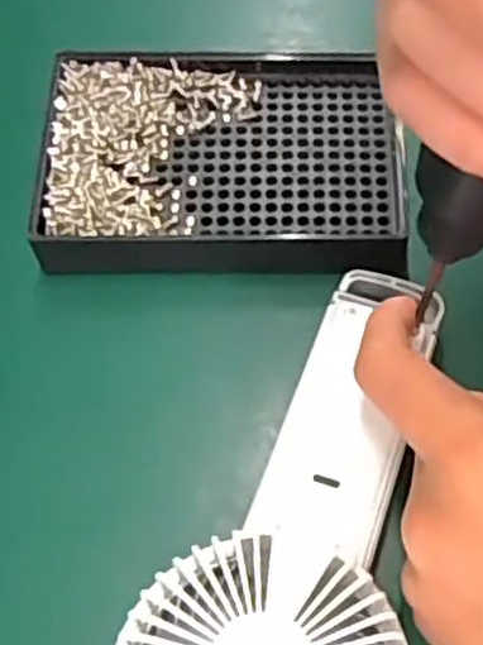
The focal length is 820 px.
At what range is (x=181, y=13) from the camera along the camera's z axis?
1.258 ft

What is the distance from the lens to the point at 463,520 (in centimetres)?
20.2

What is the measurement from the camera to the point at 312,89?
0.339m

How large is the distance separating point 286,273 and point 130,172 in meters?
0.070

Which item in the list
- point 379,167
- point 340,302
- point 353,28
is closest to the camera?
point 340,302

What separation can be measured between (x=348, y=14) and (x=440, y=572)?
0.843ft

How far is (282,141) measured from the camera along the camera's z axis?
328 mm

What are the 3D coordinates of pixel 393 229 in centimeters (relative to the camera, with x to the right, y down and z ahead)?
(5.8, -3.5, 30.8)

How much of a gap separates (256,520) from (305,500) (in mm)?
16

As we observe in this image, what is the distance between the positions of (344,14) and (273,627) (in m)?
0.268

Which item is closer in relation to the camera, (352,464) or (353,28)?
(352,464)

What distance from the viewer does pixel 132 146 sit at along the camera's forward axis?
1.075ft

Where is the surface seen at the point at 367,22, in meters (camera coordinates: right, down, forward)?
(0.056, -0.131, 0.361)

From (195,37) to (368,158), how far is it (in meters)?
0.110

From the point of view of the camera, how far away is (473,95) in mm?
163

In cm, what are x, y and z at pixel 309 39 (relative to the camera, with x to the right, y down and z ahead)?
(3.0, -12.4, 36.6)

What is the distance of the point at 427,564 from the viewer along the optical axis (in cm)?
21.3

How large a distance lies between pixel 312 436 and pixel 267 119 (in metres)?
0.139

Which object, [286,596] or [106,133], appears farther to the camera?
[106,133]

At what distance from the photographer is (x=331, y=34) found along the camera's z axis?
36.4cm

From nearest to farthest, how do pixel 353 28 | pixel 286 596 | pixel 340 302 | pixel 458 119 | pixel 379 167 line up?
pixel 458 119 < pixel 286 596 < pixel 340 302 < pixel 379 167 < pixel 353 28

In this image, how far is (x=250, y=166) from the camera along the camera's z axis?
32.3cm
